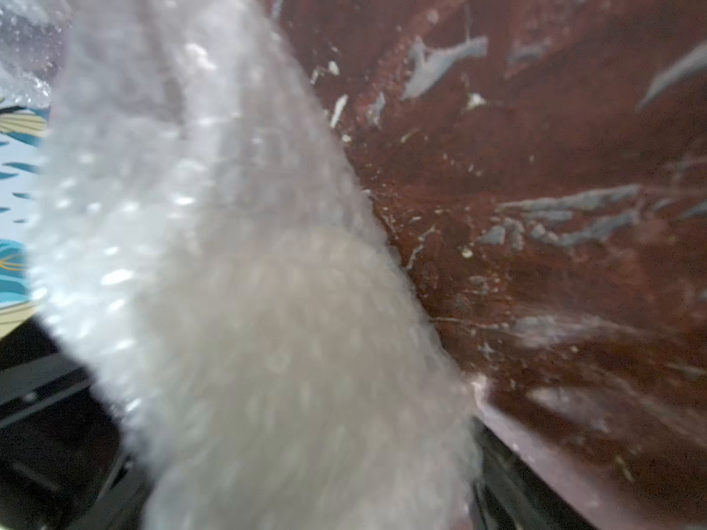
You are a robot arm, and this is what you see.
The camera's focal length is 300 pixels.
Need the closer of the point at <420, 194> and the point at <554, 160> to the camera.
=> The point at <554, 160> is nearer.
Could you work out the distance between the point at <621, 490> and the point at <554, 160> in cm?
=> The distance is about 8.7 centimeters.
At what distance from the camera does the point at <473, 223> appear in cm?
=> Estimated at 9.7 centimeters.
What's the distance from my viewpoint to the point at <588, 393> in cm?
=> 9.0 centimeters or so.
